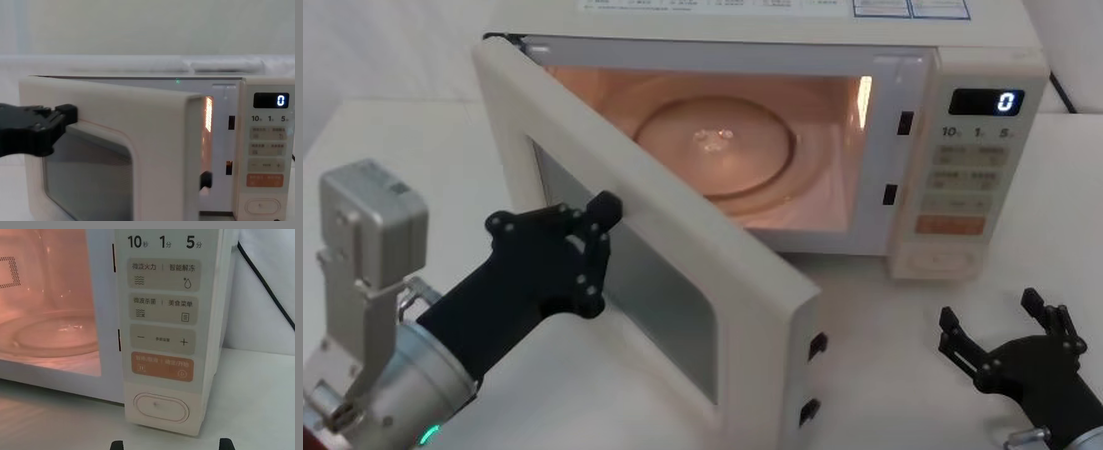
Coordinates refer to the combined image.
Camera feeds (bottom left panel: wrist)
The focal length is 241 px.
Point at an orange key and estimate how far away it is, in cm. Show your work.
Position in the image: (161, 366)
Endpoints: (131, 362), (193, 371)
Apparent span = √((193 − 131)² + (371 − 362)²) = 63 px
Actual span ≈ 5.9 cm
Distance = focal length × actual span ÷ apparent span = 241 × 5.9 ÷ 63 = 22.6 cm
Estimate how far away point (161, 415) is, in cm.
24.5
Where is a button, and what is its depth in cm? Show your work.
Position in the image: (160, 408)
Endpoints: (133, 402), (188, 412)
Apparent span = √((188 − 133)² + (412 − 402)²) = 56 px
Actual span ≈ 5.7 cm
Distance = focal length × actual span ÷ apparent span = 241 × 5.7 ÷ 56 = 24.5 cm
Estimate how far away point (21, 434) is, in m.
0.27
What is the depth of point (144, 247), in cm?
17.9
